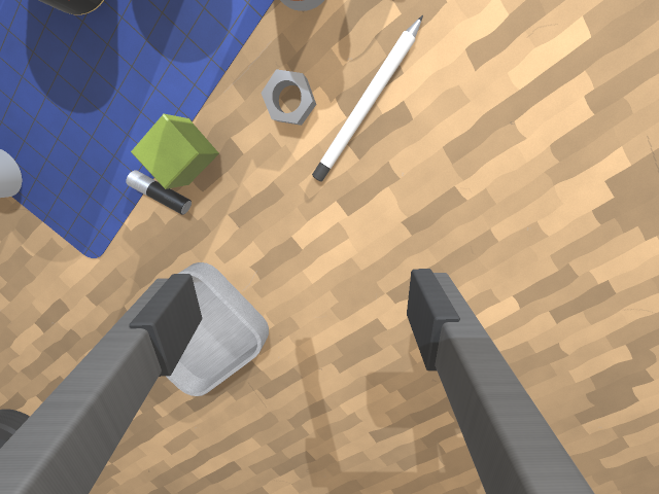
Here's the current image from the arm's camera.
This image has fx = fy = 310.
[request] What is the fingertip distance to the block (mm)?
[reply] 170
[request] What's the move from fingertips to the pen, per gripper axis (mm)?
[reply] 37 to the right, 60 up, 149 forward
[request] Operator check: the battery left or right of TCP?
[reply] left
[request] What vertical offset, in the gripper frame, lies between the nut and the gripper's approach axis (mm)?
[reply] 65 up
[request] With depth held fixed, what translation aligns the gripper with the tray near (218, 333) (mm)?
[reply] 95 to the left, 142 down
